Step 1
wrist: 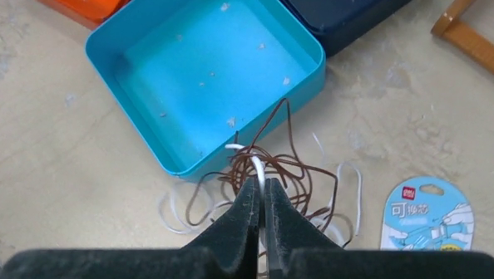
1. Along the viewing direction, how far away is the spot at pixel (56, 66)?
0.447 m
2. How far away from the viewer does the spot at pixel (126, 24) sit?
0.393 m
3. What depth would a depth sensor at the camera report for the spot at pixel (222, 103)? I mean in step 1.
0.391 m
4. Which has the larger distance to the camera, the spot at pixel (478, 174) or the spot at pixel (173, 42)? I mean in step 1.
the spot at pixel (173, 42)
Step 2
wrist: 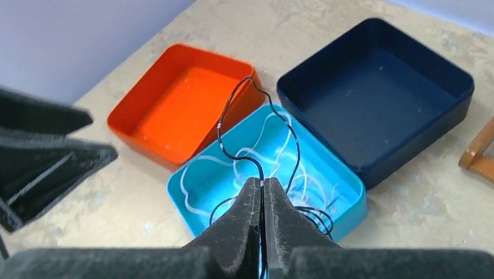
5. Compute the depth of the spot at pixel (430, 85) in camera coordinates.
0.479 m
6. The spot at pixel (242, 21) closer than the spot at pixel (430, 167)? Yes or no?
no
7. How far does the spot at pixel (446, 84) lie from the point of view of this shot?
0.457 m
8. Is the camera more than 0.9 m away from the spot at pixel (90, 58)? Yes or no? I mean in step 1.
no
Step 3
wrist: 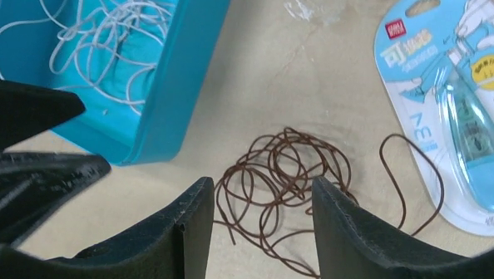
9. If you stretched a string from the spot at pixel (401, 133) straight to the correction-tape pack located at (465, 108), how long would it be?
0.045 m
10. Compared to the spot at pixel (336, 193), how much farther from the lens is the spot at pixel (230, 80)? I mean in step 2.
0.164 m
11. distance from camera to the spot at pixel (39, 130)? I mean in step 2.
0.303 m
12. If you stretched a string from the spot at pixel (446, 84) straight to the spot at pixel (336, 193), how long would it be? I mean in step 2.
0.204 m
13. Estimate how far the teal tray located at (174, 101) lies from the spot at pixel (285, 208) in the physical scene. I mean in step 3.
0.121 m
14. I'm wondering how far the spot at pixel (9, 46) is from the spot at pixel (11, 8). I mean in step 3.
0.034 m
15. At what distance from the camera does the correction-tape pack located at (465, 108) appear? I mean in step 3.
0.213 m
